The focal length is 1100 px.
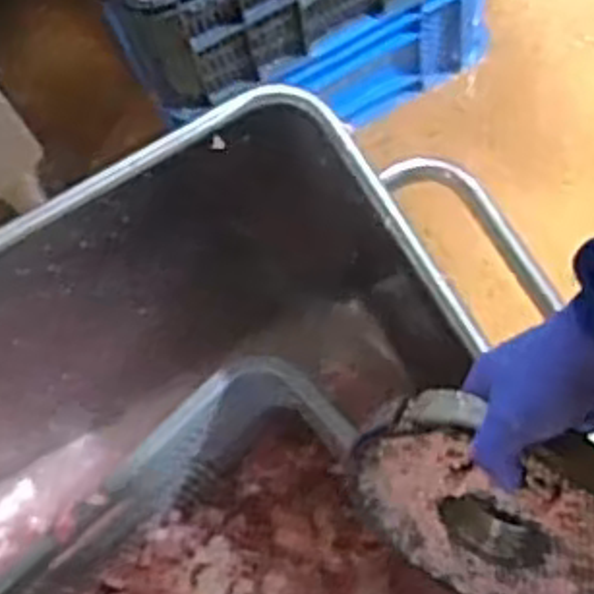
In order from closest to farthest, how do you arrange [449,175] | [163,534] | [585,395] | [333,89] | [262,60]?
1. [585,395]
2. [449,175]
3. [163,534]
4. [262,60]
5. [333,89]

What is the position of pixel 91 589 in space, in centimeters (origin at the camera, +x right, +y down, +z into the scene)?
(-22.0, 31.5, 120.6)

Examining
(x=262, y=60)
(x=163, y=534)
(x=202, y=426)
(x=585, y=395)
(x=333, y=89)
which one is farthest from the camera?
(x=333, y=89)

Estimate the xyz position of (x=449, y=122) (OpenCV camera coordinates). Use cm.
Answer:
(23.5, -26.8, 167.7)

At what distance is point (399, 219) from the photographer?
2.844ft

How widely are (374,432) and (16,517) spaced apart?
74.6 centimetres

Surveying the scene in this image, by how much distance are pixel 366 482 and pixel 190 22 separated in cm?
72.2

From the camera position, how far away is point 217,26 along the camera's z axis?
4.304 feet

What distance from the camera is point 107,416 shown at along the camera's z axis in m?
1.333

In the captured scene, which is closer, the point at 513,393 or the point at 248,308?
the point at 513,393

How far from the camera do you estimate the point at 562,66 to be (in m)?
1.692

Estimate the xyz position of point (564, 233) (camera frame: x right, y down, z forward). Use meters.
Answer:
(0.383, -0.092, 1.550)

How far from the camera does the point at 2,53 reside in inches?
69.90

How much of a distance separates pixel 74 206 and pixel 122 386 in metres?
0.426

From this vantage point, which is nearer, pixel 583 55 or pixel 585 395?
pixel 585 395

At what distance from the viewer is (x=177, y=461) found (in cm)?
115.6

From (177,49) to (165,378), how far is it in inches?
15.82

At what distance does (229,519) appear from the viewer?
48.43 inches

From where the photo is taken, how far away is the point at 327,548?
1214 mm

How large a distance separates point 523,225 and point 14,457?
75.6 cm

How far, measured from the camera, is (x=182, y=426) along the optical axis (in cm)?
110.9

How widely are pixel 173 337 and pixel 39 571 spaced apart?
1.016 ft

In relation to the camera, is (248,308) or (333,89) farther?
(333,89)
